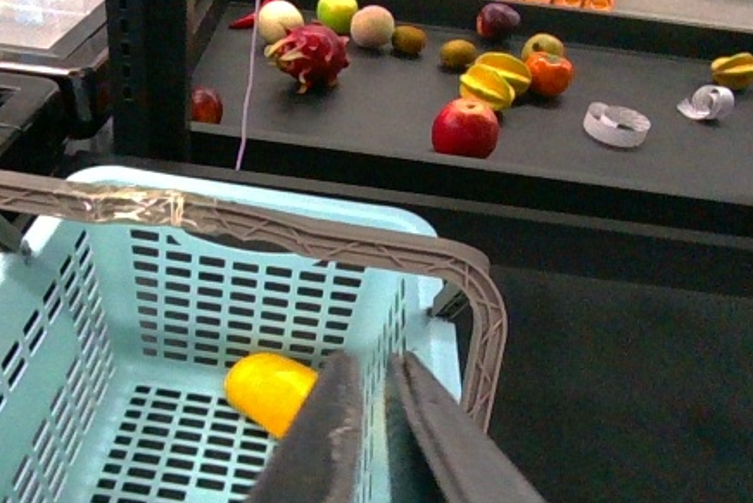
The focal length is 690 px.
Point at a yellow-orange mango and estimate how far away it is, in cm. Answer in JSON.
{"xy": [270, 389], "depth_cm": 55.7}
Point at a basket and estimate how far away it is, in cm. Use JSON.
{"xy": [11, 458], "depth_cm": 42.9}
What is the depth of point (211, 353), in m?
0.612
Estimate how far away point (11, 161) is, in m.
0.643
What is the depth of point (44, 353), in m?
0.467
